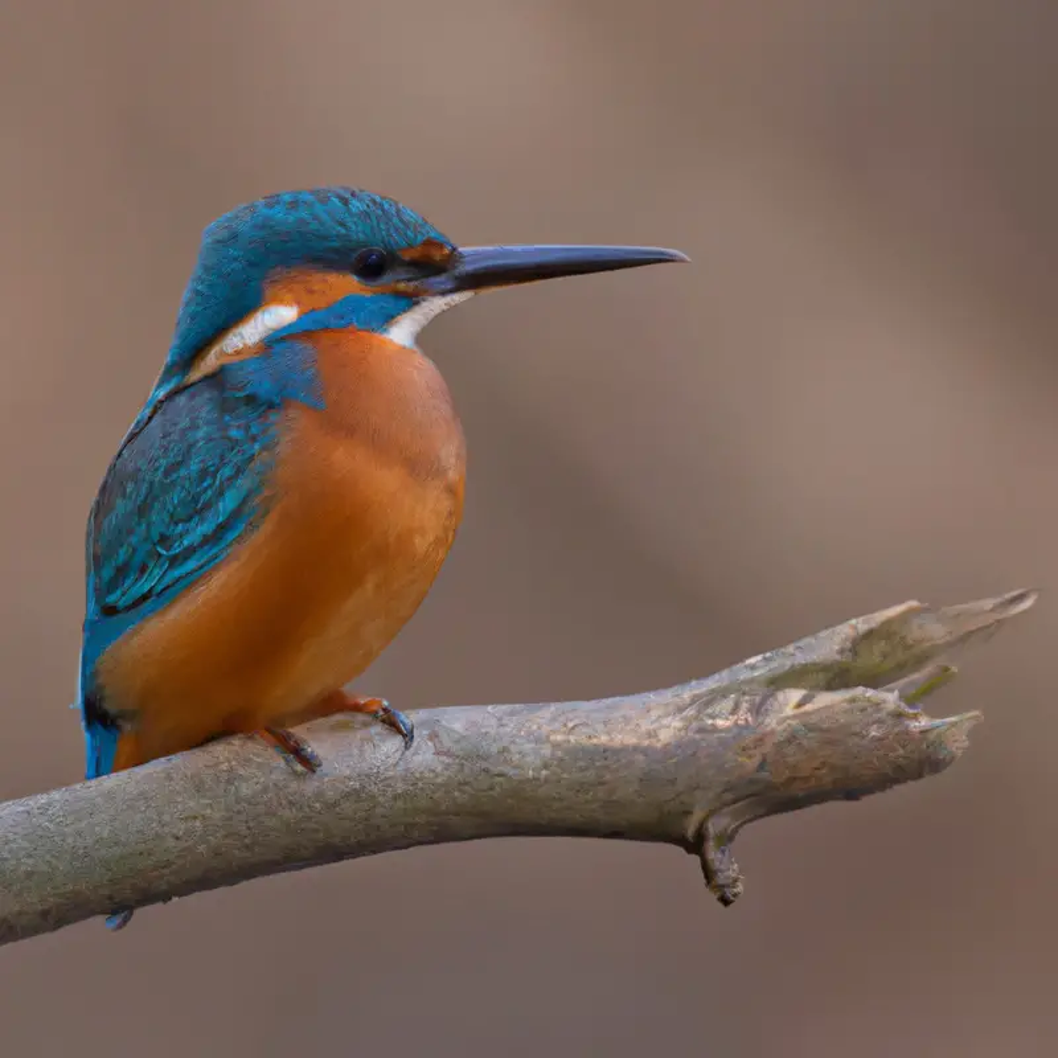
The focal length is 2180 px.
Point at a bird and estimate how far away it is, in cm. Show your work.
Location: (283, 478)
Endpoints: (109, 922), (410, 213)
Apparent size = sqrt((410 - 109)^2 + (922 - 213)^2) = 770 px
Real size: about 12.6 cm
Depth = focal length * real size / apparent size = 2180 * 12.6 / 770 = 35.7 cm
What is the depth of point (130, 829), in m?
0.327
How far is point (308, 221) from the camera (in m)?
0.359
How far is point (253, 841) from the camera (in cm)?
33.2
